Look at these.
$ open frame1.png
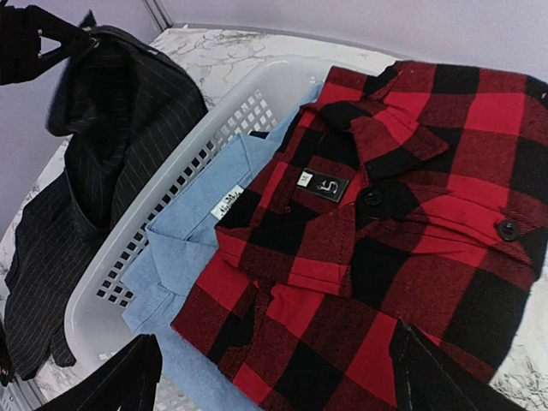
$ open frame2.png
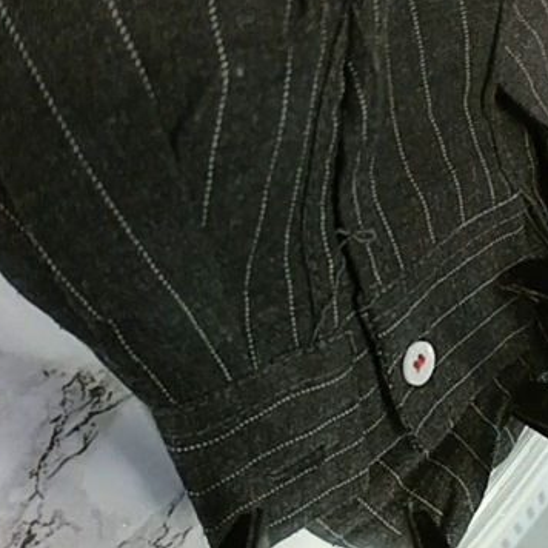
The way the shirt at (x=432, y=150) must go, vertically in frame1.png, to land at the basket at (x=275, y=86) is up.
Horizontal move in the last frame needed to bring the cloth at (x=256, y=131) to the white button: right.
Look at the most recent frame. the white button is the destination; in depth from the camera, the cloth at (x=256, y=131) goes farther
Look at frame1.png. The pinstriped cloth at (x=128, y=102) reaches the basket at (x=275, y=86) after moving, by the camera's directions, 16.0 centimetres to the right, 0.7 centimetres up and 0.8 centimetres back.
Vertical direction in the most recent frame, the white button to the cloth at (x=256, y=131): up.
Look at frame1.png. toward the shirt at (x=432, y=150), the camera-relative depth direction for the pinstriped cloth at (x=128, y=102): closer
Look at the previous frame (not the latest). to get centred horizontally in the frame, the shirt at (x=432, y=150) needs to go left.
